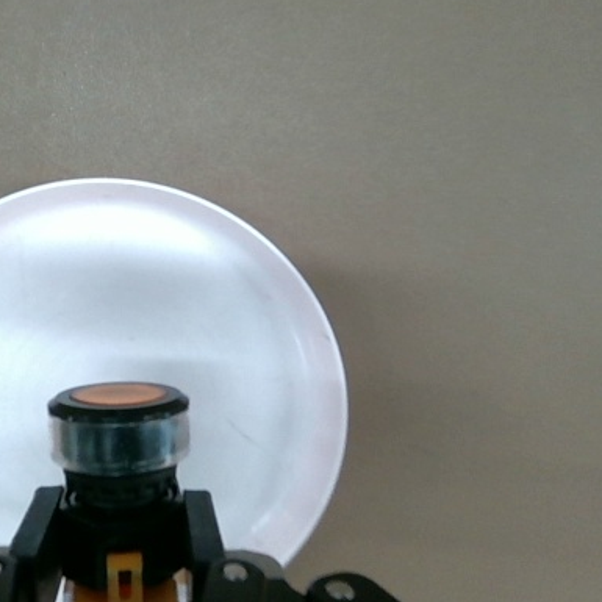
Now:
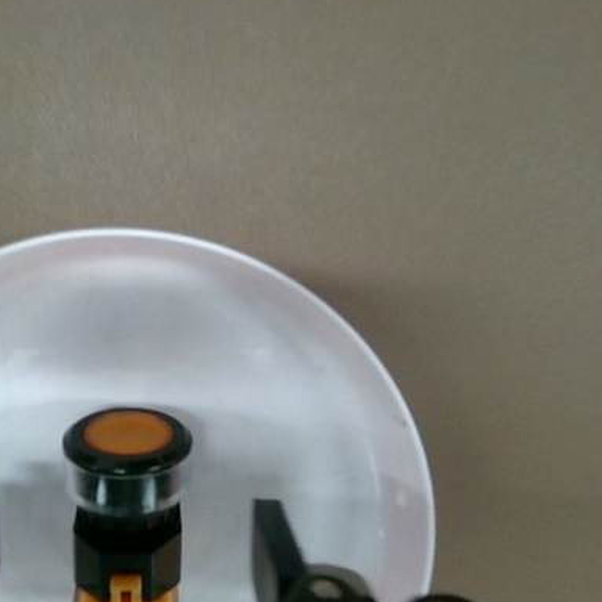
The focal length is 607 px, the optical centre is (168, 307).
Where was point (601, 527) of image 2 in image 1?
[482, 433]
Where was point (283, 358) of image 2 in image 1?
[240, 287]
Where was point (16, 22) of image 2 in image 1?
[41, 11]
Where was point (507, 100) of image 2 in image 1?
[426, 93]
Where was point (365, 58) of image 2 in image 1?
[316, 53]
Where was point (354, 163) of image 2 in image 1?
[303, 137]
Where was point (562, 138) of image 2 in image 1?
[467, 125]
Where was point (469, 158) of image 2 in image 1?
[394, 137]
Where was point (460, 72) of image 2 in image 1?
[390, 68]
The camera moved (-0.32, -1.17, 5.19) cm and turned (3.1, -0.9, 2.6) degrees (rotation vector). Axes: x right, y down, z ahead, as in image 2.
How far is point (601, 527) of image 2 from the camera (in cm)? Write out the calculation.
Match in image 1: (482, 433)
Lens distortion: too large to triangulate
Depth ≈ 19.8 cm
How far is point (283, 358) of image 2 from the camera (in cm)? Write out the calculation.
Match in image 1: (240, 287)
Lens distortion: small
Without the rotation = (240, 287) rotated by (-3.1, 0.9, -2.6) degrees = (249, 316)
Disparity in y = 316 − 358 = -42 px
Pixels from centre = 316 − 307 = 9 px
Depth = (focal length × move down − pixels from centre × move ahead) ÷ disparity = (607 × (-1.17) − 9 × 5.19) ÷ (-42) = (-710.19 − 46.71) ÷ (-42) = -756.9 ÷ (-42) = 18.0 cm
